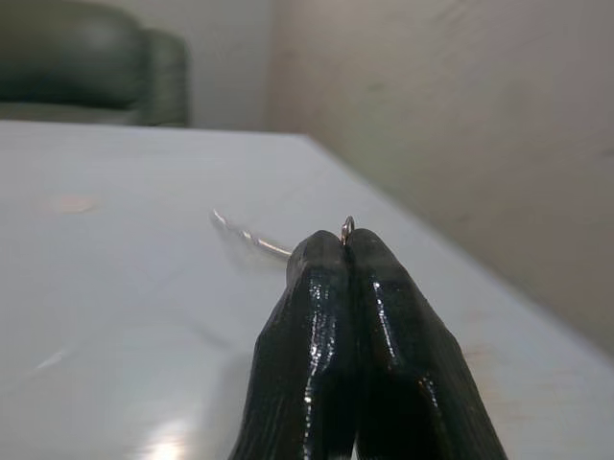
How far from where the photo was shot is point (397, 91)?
0.912m

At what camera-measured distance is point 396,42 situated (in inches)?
35.46

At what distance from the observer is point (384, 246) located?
8.7 centimetres

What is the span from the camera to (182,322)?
0.826 feet

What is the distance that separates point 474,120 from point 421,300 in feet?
2.713

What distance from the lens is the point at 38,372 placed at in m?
0.204

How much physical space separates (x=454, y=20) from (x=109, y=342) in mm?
857

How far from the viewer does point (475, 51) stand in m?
0.782

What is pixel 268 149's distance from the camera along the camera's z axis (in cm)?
86.2

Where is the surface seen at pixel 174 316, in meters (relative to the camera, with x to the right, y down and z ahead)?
(-0.087, 0.061, 0.256)

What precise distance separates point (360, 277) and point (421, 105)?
0.864m

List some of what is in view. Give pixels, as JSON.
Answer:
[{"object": "small metal ring", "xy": [348, 226]}]

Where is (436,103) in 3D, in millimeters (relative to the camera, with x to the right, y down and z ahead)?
(279, -259, 831)

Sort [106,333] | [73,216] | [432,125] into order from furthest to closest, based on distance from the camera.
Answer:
[432,125] → [73,216] → [106,333]

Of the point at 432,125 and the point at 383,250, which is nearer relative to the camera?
the point at 383,250

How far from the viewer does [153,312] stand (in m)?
0.257

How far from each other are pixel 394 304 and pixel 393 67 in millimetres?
950
